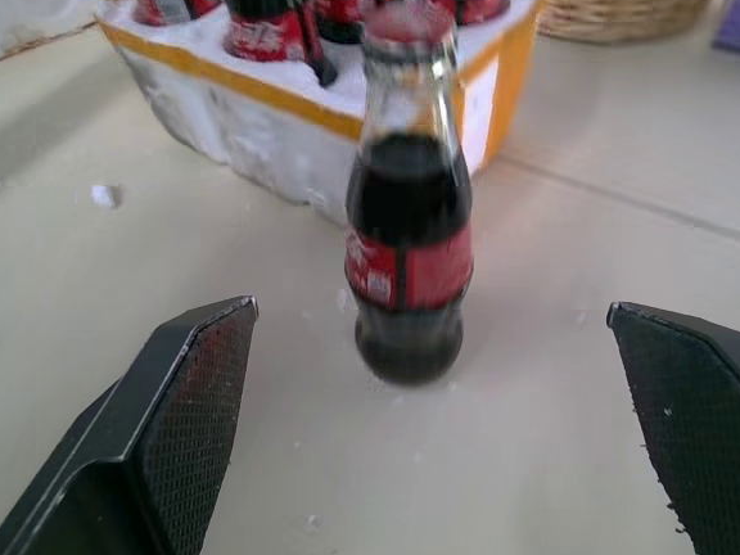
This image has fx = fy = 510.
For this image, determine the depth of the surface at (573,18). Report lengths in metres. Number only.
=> 0.430
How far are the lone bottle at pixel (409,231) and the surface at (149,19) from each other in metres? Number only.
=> 0.242
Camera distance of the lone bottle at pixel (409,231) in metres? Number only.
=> 0.182
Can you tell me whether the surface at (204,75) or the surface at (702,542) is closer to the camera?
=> surface at (702,542)
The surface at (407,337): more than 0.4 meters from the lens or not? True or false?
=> False
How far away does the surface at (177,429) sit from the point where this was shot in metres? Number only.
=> 0.064
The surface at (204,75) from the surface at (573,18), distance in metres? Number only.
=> 0.318
